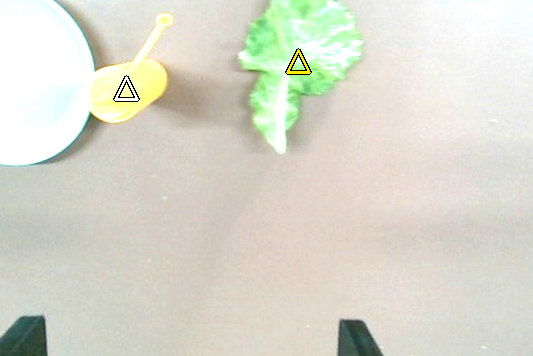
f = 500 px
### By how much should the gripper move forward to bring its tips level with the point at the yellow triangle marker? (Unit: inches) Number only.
14.8

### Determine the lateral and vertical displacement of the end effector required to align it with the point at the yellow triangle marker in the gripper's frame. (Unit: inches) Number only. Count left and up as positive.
(-3.4, 4.3)

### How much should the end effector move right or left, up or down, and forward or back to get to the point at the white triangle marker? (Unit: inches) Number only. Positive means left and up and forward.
(2.9, 3.2, 10.4)

